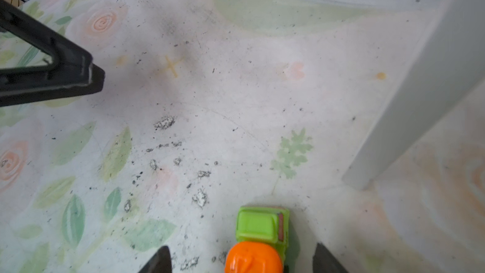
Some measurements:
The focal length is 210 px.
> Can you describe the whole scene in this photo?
A pale surface printed with green leaves and orange swirls fills the view, with some dark smudges or specks scattered near the middle. A bright green and orange object sits near the bottom between dark fingertips. A black tool-like shape reaches in from the upper left, and a pale post slants down from the upper right.
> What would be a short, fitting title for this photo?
Bright object on a leaf-patterned surface
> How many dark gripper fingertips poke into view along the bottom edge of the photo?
Two
